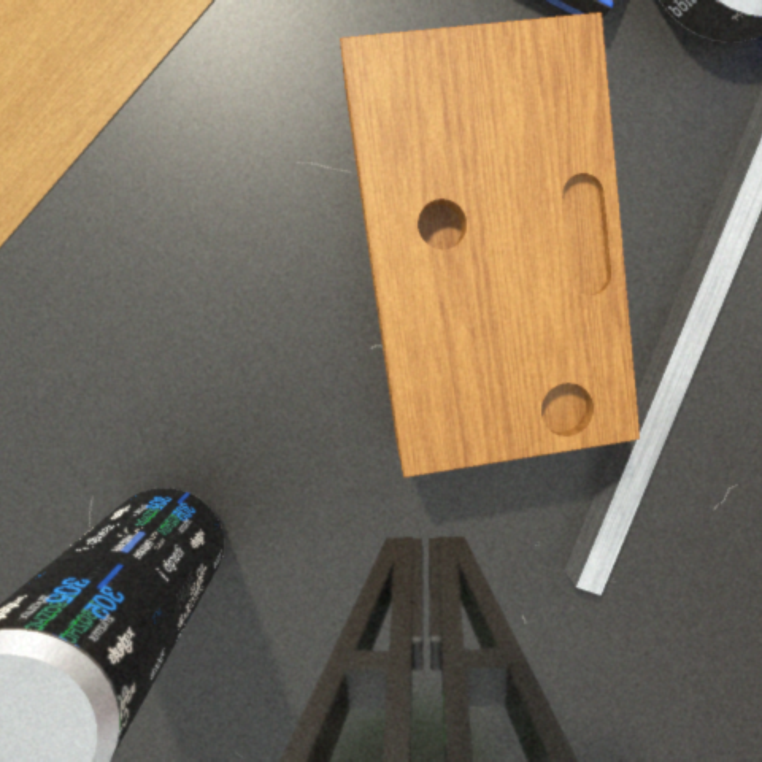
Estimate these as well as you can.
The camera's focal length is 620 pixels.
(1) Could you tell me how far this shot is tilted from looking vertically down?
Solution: 7°.
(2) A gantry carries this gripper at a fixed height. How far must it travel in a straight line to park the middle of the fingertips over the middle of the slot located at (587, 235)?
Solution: 10.4 cm.
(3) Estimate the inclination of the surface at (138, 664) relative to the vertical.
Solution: 0°.
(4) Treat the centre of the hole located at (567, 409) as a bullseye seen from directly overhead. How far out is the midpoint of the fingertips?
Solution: 6.9 cm.
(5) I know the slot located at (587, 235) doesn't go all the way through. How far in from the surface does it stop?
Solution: 0.5 cm.
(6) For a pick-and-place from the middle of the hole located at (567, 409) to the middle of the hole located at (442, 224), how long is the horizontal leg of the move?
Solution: 8.7 cm.
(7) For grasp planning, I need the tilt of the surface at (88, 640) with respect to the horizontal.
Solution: 90°.
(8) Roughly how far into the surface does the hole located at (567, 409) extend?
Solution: 0.9 cm.
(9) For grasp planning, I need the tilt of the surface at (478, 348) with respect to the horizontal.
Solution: 0°.
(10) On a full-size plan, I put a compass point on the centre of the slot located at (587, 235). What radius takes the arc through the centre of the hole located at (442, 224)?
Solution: 5.6 cm.
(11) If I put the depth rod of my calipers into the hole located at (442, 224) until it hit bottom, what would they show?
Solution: 1.4 cm.
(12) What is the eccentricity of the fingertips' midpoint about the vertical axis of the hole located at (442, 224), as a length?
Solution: 7.8 cm.
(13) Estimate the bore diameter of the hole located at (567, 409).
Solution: 2.2 cm.
